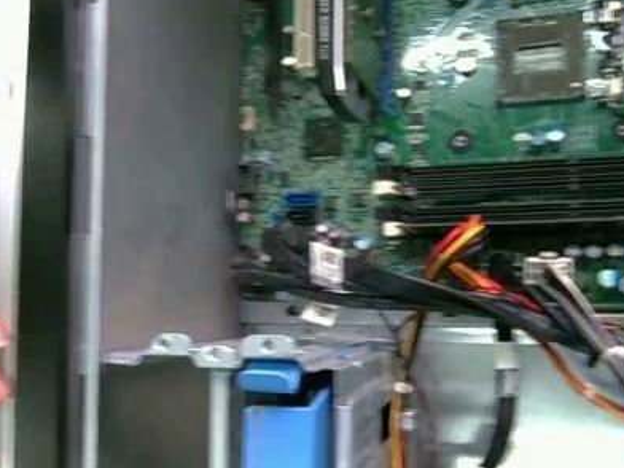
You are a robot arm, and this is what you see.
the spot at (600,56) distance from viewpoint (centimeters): 29.8
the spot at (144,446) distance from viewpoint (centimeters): 26.2
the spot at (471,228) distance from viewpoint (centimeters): 25.2
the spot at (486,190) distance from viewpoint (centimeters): 30.3
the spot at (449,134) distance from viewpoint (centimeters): 31.9
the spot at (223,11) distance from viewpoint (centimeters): 34.4
